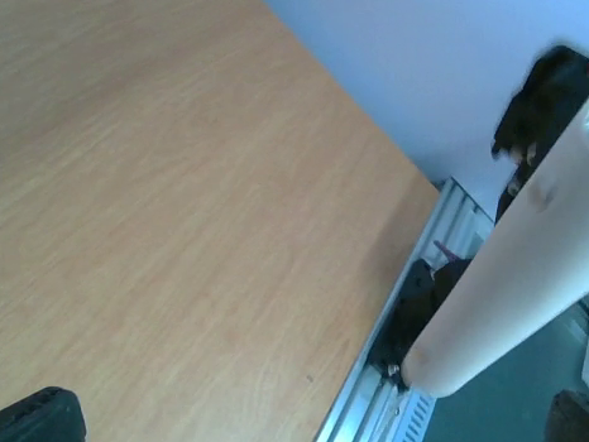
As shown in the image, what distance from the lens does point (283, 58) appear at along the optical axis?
755mm

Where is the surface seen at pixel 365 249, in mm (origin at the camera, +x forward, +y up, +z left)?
(685, -40, -99)

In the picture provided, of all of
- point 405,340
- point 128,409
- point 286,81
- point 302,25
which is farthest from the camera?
point 302,25

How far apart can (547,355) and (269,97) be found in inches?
24.31

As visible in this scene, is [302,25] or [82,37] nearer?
[82,37]

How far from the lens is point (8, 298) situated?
16.83 inches

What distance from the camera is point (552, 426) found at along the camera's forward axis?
3.48 inches

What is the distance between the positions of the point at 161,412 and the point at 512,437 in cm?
51.1

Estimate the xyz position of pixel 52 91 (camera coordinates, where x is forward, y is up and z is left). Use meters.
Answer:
(0.530, 0.136, 0.254)

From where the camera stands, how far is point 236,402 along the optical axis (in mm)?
497

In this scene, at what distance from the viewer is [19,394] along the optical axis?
40.3 centimetres

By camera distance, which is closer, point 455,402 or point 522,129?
point 522,129

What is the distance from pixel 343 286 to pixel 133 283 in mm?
265

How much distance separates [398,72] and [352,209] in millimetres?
249

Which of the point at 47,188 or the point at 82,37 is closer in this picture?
the point at 47,188

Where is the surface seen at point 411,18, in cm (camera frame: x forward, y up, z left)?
(72.7, 29.6, -17.1)

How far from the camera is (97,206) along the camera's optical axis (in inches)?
19.86

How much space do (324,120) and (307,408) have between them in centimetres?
41.7

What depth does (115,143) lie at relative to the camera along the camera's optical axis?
0.54 m

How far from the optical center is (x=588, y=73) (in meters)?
0.19

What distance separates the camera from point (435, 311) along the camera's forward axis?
0.61 metres

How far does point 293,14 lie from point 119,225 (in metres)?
0.48

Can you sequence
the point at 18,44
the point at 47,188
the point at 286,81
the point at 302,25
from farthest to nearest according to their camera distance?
the point at 302,25
the point at 286,81
the point at 18,44
the point at 47,188
